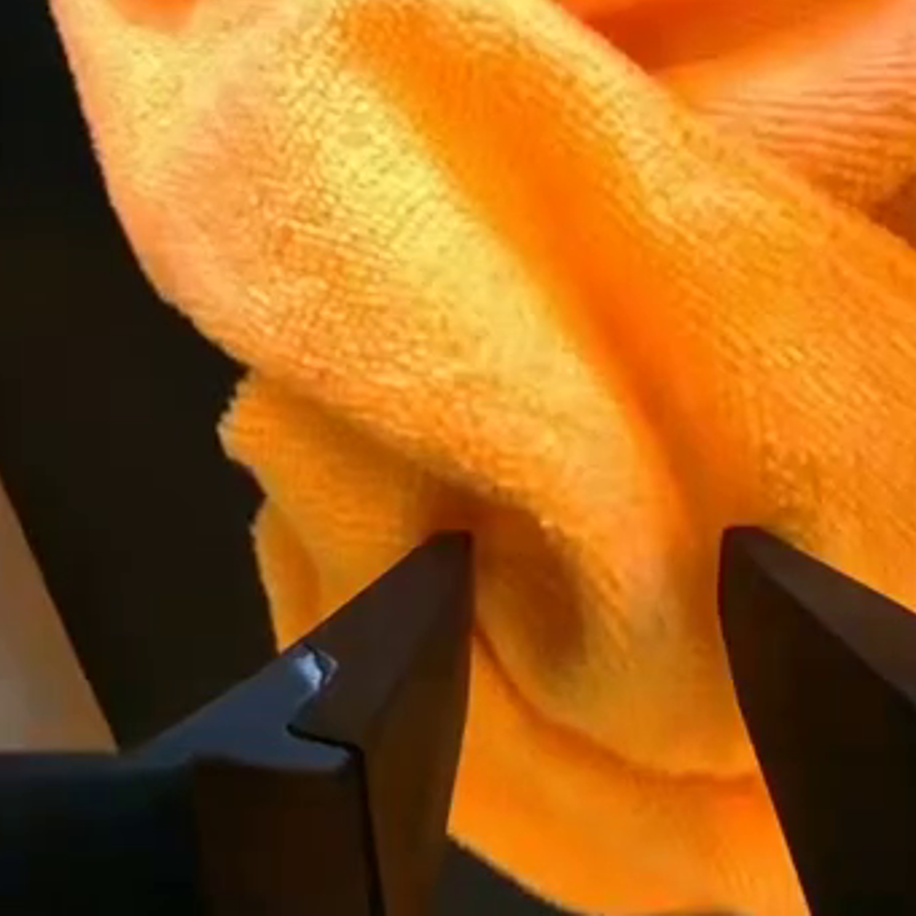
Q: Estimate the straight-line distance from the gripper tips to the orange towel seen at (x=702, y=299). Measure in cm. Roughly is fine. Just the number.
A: 4
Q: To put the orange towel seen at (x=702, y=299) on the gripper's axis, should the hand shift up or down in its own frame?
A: up
